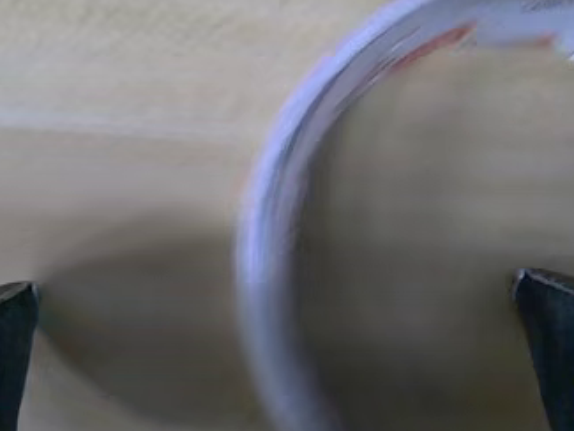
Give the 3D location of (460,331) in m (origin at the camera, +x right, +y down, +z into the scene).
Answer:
(0.026, 0.018, 0.108)

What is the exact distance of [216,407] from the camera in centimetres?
10.0

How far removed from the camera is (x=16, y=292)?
8.5 centimetres

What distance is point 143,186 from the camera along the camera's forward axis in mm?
108

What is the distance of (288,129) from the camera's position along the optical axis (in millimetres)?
106

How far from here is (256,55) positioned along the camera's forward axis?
11.1cm

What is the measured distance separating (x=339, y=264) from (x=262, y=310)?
1.5cm

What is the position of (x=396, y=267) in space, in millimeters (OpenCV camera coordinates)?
(16, 8, 108)

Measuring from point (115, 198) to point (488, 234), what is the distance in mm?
58

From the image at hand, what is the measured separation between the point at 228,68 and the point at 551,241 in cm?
5.7

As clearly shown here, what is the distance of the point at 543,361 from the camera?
0.312ft

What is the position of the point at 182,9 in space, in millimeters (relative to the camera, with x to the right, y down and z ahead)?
(-17, -33, 112)

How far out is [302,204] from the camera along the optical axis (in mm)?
109

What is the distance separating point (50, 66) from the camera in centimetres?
10.9

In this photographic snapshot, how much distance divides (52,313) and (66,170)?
0.074ft

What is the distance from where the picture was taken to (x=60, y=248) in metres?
0.105

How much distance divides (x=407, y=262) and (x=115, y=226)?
4.5cm

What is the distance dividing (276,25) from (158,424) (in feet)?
0.211
